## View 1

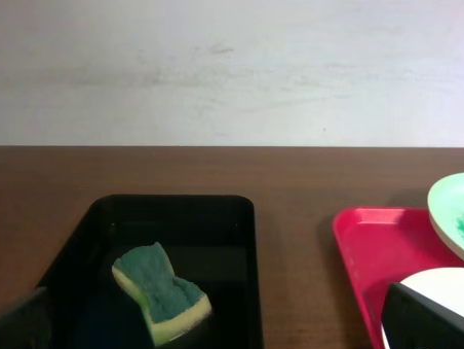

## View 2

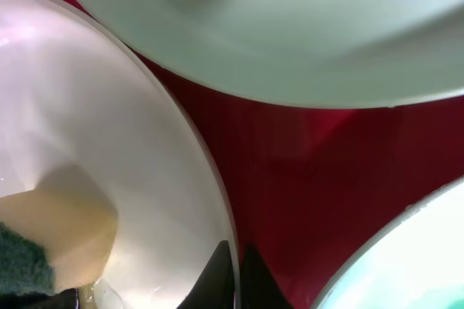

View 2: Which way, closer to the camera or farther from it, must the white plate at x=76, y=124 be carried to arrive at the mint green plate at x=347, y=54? Closer.
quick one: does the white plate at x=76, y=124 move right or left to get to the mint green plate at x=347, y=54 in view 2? Right.
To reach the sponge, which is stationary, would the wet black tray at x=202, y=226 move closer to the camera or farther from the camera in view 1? Closer.
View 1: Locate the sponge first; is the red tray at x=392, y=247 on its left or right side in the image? Right.
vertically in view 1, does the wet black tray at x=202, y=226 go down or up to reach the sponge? Down.
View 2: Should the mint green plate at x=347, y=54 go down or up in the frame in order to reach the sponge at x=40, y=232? Down.
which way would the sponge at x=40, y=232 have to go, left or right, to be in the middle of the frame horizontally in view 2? Right.
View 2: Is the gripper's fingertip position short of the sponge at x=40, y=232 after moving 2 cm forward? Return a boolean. False
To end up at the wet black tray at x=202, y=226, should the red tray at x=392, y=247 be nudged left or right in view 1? Left.
